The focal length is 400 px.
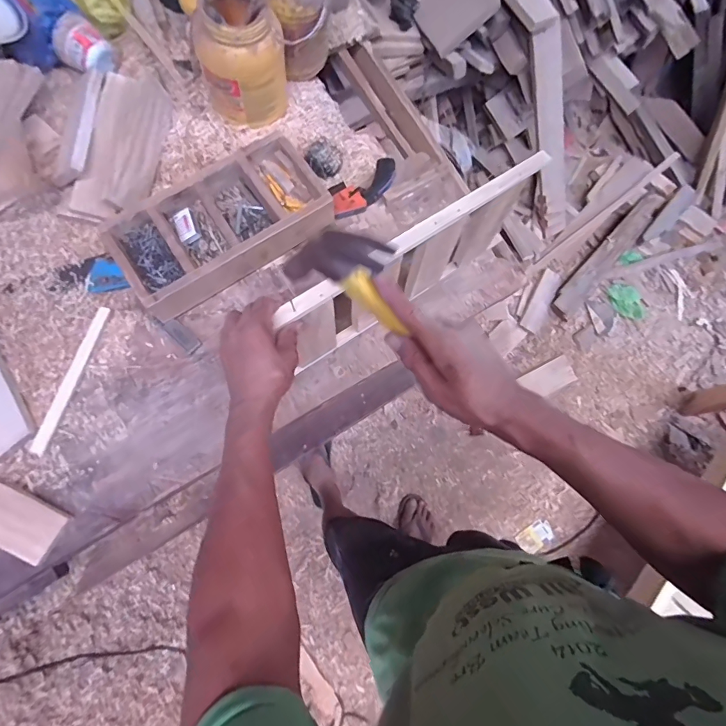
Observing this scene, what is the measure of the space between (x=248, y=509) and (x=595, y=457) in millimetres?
312

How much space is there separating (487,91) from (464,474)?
139.8cm

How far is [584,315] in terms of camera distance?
5.127 ft

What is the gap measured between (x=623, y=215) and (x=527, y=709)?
1.898m

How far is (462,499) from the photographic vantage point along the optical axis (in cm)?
144.8

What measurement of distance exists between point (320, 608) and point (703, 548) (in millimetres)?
1235

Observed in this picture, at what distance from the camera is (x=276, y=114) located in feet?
2.831

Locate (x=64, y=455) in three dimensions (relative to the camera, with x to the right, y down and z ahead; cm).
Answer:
(-50.1, 15.4, 67.4)

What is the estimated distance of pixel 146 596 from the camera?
1.142m

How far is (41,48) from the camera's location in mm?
741

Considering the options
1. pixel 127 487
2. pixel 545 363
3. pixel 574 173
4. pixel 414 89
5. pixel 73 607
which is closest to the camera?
pixel 127 487

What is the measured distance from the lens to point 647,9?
1.167 meters

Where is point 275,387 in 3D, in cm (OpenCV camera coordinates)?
(-10.2, 2.8, 46.7)

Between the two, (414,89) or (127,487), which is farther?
(414,89)

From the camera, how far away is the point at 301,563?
1334 mm

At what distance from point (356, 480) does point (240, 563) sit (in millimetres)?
1143

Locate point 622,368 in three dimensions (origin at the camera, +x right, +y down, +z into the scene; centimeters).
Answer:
(102.1, 1.8, 160.3)

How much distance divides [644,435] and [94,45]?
199.2cm

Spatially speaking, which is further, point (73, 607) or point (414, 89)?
point (414, 89)

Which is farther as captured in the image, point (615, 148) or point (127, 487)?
point (615, 148)

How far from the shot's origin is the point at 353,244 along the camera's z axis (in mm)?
330

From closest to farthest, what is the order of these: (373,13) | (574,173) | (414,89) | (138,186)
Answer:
1. (138,186)
2. (373,13)
3. (414,89)
4. (574,173)

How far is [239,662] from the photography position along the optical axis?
28.7cm
